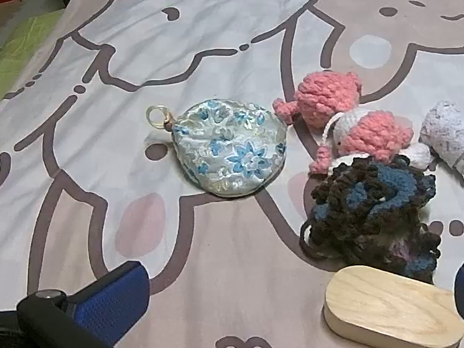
- Which way, right or left in the camera's view, would the floral pouch move if kicked on the side turned away from the pink crochet toy?
- right
- Which of the two gets the larger horizontal pixel coordinate, the pink crochet toy or the floral pouch?
- the pink crochet toy
- Which half of the photo, left or right, would you crop off to get rid of the wooden oval box seen at (394, 313)?
- right
